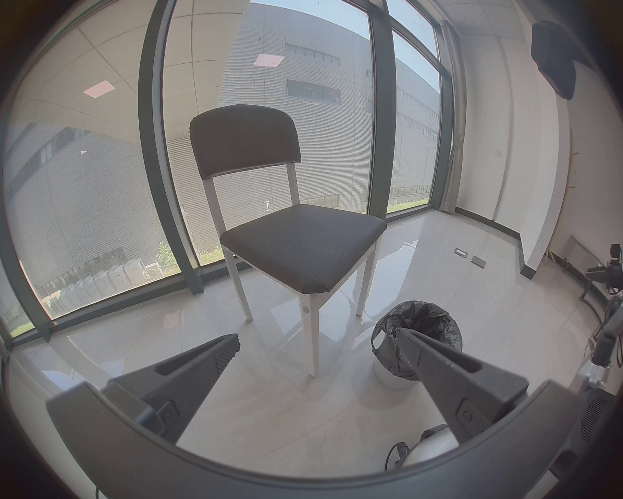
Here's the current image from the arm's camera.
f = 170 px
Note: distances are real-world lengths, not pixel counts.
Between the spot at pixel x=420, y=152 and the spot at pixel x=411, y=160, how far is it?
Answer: 23.9 centimetres
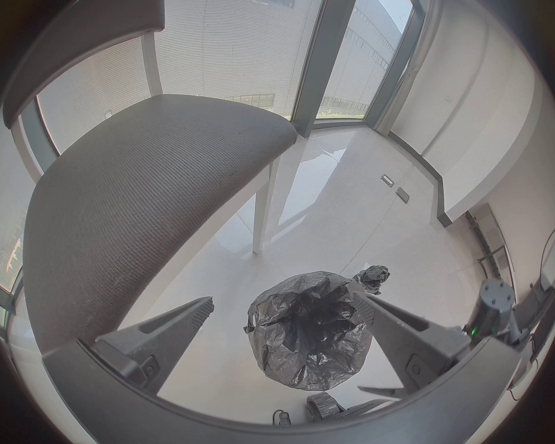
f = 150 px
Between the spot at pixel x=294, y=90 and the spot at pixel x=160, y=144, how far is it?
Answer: 114.8 centimetres
